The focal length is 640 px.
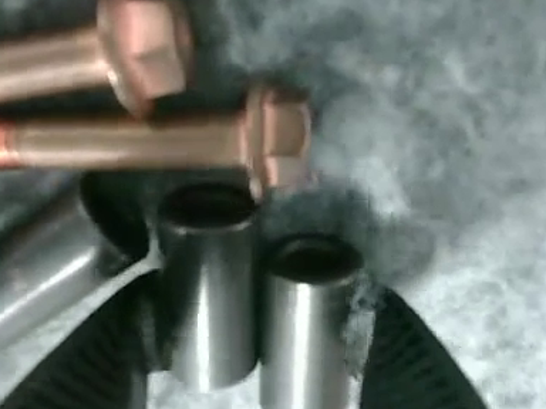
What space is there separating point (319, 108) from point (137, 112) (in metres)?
0.031

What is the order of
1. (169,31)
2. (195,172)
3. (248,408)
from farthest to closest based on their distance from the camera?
(248,408), (195,172), (169,31)

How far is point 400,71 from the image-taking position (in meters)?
0.109

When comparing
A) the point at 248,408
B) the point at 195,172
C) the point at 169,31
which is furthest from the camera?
the point at 248,408

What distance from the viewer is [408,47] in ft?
0.353

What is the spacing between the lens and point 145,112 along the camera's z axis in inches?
4.23

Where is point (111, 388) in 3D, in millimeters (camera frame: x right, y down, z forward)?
(-24, 27, 95)

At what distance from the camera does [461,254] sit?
0.406 feet

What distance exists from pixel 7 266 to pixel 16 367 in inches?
1.35

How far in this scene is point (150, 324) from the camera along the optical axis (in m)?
0.115

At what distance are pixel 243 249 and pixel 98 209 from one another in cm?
2.7

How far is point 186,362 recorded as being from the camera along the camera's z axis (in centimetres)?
11.7

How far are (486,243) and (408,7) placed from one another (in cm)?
4.7

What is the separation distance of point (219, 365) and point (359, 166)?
0.044m

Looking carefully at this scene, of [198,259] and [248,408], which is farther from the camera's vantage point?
[248,408]

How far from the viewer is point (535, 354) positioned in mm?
133

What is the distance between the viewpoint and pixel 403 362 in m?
0.102

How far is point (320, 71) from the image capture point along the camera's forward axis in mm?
110

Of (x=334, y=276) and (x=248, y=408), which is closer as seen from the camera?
(x=334, y=276)

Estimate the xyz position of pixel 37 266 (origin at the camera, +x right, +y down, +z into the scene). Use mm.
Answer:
(-41, 11, 112)

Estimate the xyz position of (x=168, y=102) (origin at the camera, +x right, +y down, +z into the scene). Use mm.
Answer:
(-18, -18, 112)

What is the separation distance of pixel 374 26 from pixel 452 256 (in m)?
0.047
